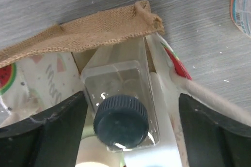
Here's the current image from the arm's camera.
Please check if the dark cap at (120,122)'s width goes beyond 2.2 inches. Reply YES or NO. NO
